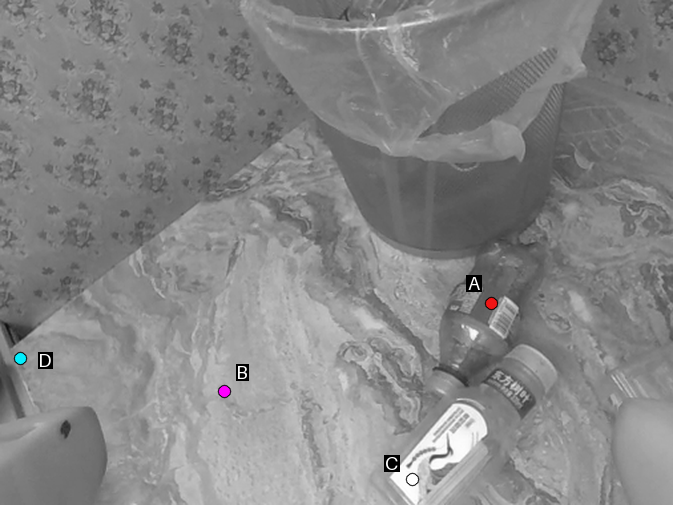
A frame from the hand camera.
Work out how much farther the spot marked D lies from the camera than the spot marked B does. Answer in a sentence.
My estimate is 9.7 centimeters.
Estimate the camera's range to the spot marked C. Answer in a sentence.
That's 36.1 centimeters.
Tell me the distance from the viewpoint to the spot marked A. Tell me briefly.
About 42.1 centimeters from the camera.
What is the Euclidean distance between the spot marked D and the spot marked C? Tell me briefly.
Looks like 48.6 centimeters.
